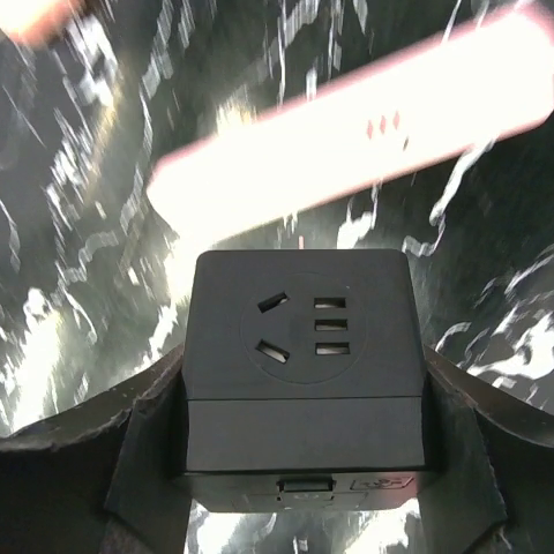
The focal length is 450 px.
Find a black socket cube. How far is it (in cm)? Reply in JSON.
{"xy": [311, 416], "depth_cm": 9.9}
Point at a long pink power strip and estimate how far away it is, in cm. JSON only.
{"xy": [436, 98], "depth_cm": 20.6}
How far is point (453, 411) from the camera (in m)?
0.090
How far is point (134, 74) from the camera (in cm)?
26.8
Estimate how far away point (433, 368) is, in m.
0.107
